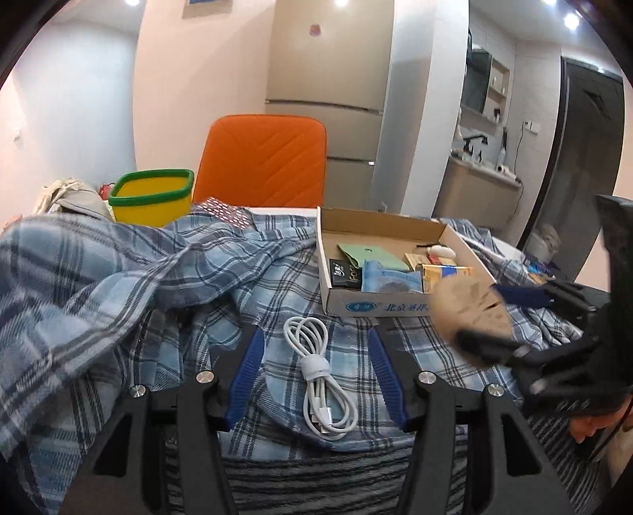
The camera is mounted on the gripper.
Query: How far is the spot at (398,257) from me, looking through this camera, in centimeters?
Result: Approximately 35.6 centimeters
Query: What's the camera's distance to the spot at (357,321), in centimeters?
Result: Approximately 24.9 centimeters
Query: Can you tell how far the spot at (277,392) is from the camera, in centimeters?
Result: Approximately 17.8 centimeters
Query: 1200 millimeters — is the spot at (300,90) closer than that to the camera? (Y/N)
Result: Y
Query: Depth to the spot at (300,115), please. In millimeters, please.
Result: Approximately 873 millimeters
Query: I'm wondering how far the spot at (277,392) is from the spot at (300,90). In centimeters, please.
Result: Approximately 104.0 centimeters
